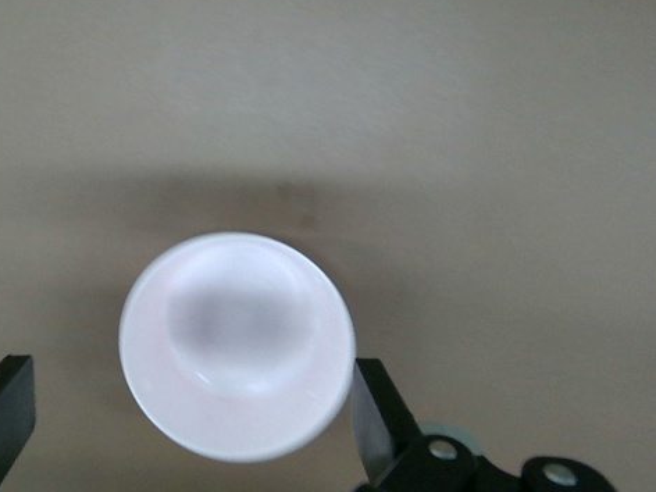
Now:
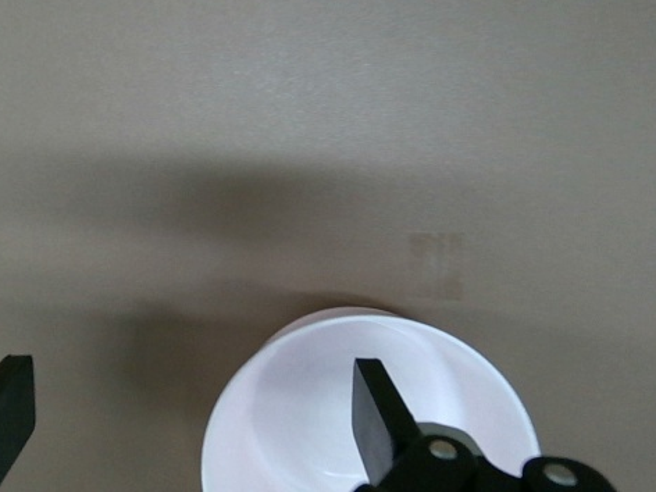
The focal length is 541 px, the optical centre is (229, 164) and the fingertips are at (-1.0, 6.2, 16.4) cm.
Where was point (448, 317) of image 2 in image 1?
[305, 243]
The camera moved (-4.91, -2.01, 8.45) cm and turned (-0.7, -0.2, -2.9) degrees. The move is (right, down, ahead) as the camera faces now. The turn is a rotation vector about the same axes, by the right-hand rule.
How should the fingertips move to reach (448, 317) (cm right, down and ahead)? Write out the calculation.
Same point in image 1: (305, 243)
Lens distortion: small
With the camera's turn undone = (305, 243) rotated by (0.7, 0.2, 2.9) degrees = (303, 240)
Disparity in x = 303 - 448 = -145 px
Pixels from centre = 303 - 229 = 74 px
Depth = (focal length · move right - pixels from centre · move ahead) / disparity = (541 · (-4.91) - 74 · 8.45) / (-145) = (-2656.31 - 625.3) / (-145) = -3281.61 / (-145) = 22.6 cm
Right of the camera = (x - centre x) · depth / focal length = (448 - 229) · 22.6 / 541 = 9.1 cm
Down from the camera = (y - centre y) · depth / focal length = (317 - 164) · 22.6 / 541 = 6.4 cm
From the fingertips = (right, down, depth) - fingertips = (9.1, 6.4, 22.6) - (-1.0, 6.2, 16.4) = (10.1, 0.2, 6.2) cm
Between the fingers? no
